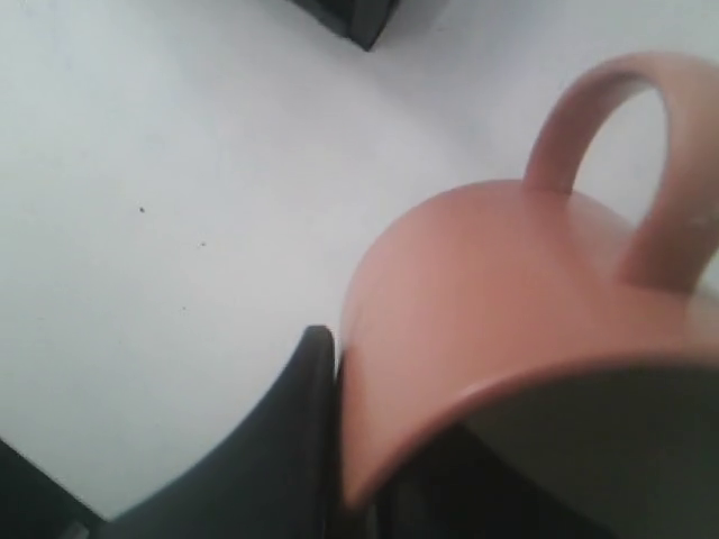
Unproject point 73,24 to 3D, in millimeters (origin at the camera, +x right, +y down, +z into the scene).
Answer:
(-123, -96, 243)

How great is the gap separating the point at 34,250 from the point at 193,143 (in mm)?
82

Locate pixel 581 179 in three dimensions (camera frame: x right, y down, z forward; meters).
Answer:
(0.101, -0.030, 0.251)

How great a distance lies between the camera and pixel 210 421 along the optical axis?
24.4cm

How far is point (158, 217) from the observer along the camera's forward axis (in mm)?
243

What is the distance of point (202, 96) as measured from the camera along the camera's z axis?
0.802ft

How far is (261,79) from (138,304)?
4.43 inches

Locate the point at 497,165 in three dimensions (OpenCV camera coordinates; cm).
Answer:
(6.2, -3.6, 24.9)

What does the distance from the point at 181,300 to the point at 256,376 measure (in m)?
0.047

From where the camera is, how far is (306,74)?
246mm

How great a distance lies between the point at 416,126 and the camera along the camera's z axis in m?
0.247

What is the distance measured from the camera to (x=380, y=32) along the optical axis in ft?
0.790

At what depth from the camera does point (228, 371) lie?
24.4cm

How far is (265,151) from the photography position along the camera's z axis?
24.5cm

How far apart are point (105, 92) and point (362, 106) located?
0.112 metres

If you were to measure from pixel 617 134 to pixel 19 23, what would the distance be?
0.267 meters

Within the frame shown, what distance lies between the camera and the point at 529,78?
24.9cm
